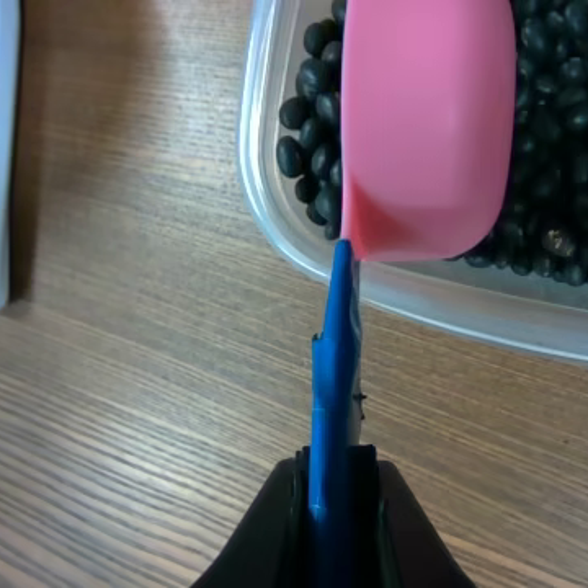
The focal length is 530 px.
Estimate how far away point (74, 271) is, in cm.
27.3
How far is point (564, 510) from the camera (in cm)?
19.8
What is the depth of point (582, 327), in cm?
12.4
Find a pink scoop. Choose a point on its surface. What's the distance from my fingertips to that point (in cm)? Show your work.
Where the fingertips would meet: at (338, 487), depth ≈ 9.5 cm
Pink scoop: at (430, 48), depth ≈ 10.3 cm
Forward = object depth − fingertip depth = 10.3 − 9.5 = 0.8 cm
Right of the fingertips ≈ 1.8 cm
Down from the fingertips ≈ -8.2 cm
Straight-line distance = √(forward² + right² + down²) = √(0.8² + 1.8² + (-8.2)²) = 8.4 cm
